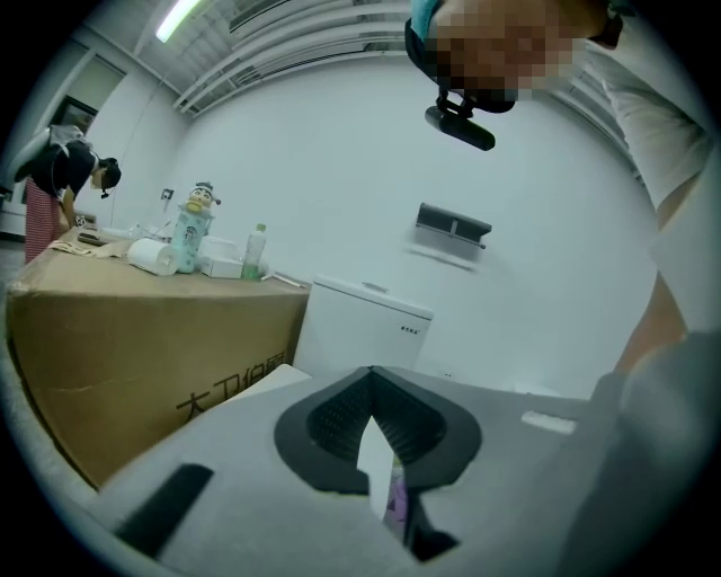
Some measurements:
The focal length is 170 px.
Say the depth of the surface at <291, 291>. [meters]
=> Estimated at 0.505 metres.
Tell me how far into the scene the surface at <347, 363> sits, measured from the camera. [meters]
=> Estimated at 0.461 metres.
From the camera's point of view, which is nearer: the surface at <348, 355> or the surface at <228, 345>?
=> The nearer one is the surface at <228, 345>.
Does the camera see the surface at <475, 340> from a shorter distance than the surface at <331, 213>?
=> Yes.
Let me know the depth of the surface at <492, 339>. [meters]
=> I'd estimate 0.607 metres.
